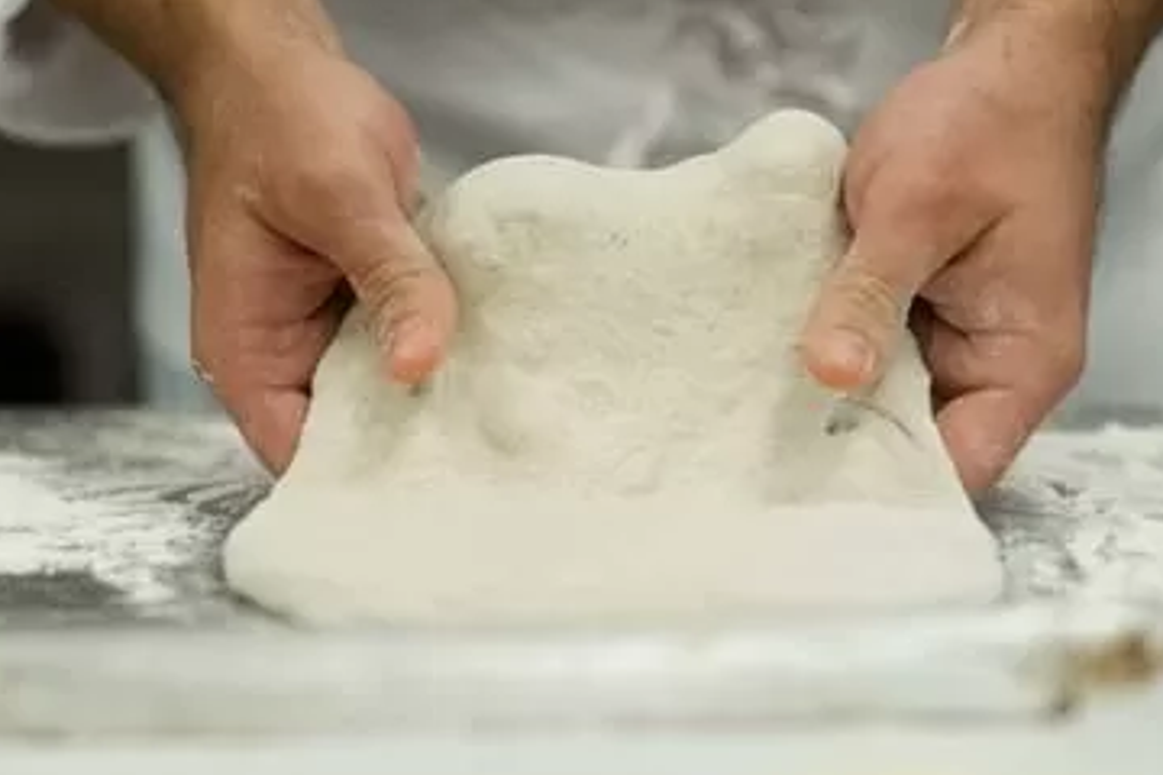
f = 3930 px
Seen from the camera, the bread dough seen at (621, 418) lies at a depth of 139 cm.
